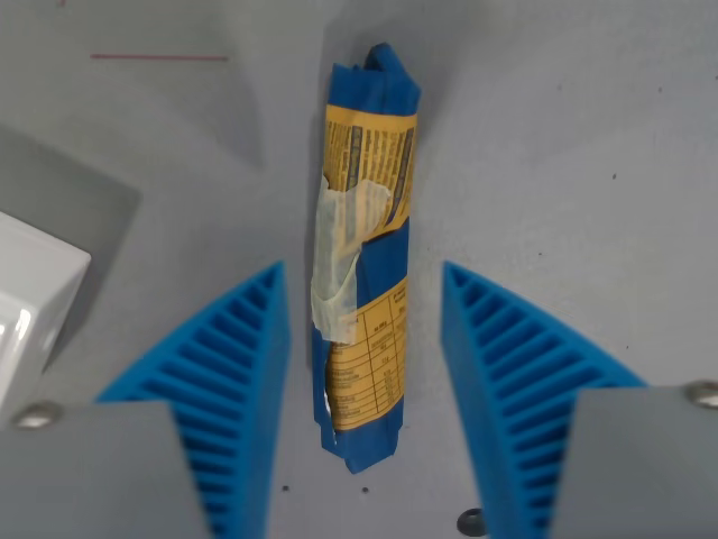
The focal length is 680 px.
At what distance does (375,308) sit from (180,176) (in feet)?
0.280

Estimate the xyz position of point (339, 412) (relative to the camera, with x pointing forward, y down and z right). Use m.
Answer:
(0.250, 0.050, -0.009)

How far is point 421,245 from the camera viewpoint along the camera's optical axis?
0.259m

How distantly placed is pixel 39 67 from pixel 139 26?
0.124 feet

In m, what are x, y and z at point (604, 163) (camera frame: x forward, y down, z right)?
(0.246, -0.041, 0.087)

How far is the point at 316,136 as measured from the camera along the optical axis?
0.241 m

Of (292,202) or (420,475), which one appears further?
(420,475)

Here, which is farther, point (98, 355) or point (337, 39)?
point (98, 355)

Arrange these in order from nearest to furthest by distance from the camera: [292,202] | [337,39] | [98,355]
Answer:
[337,39]
[292,202]
[98,355]

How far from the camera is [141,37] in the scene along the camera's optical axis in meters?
0.227

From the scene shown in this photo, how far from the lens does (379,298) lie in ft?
0.790

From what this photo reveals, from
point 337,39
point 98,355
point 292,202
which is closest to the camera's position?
point 337,39

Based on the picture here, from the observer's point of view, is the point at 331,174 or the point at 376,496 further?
the point at 376,496

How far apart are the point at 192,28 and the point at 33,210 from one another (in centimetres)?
9.1

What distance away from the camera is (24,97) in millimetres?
235

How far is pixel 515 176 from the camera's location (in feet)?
0.814

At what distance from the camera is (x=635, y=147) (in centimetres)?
24.4

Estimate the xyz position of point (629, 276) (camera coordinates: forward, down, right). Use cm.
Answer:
(26.6, 0.0, 10.4)

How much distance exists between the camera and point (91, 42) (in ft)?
0.745

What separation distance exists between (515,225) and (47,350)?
0.187 m

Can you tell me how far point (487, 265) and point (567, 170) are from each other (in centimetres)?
4.6

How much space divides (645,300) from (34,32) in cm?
24.2

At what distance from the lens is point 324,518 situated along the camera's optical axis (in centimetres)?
31.8
